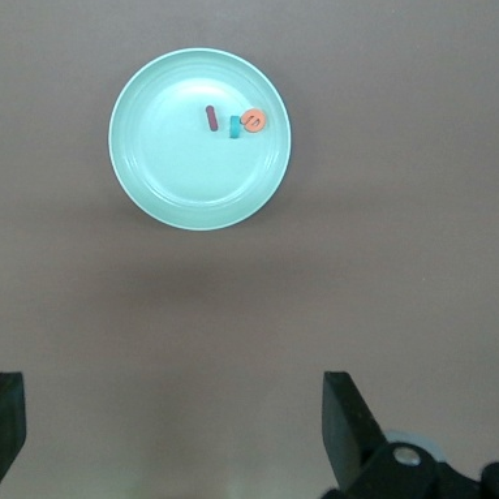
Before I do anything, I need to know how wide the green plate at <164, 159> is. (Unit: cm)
~19.8 cm.
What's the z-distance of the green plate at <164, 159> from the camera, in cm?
~56.9 cm.
